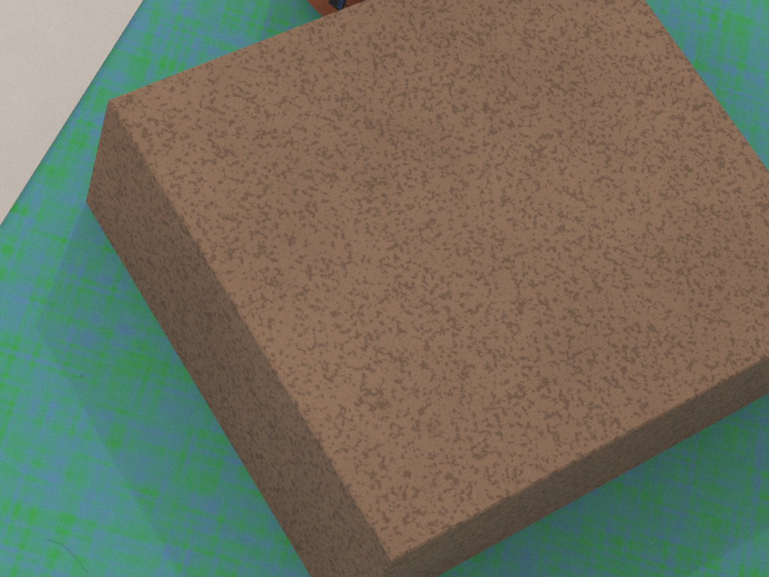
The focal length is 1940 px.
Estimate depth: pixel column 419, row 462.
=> ~668 mm.
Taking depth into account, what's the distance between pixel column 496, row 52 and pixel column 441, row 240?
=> ~89 mm.
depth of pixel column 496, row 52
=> ~755 mm.
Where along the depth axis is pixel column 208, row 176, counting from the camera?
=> ~699 mm.
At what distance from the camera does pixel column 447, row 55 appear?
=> ~748 mm.
